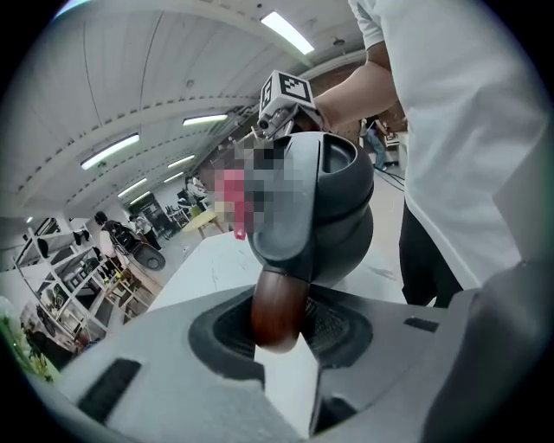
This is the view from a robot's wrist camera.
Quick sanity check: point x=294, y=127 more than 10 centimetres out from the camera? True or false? true
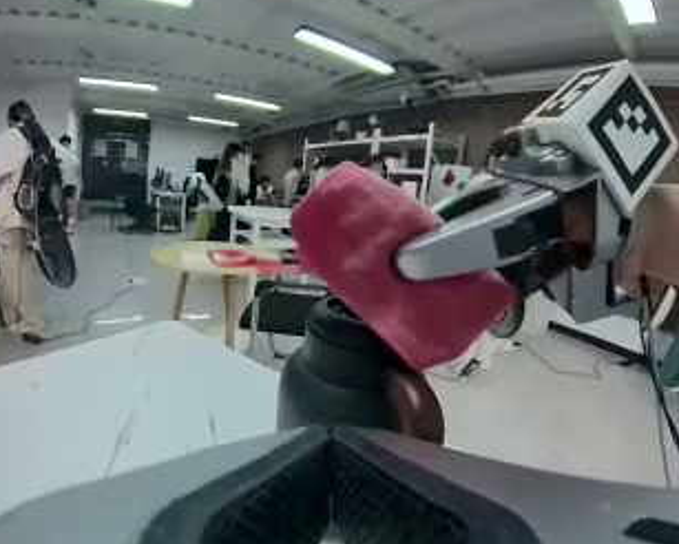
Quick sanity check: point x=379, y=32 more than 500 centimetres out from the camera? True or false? false
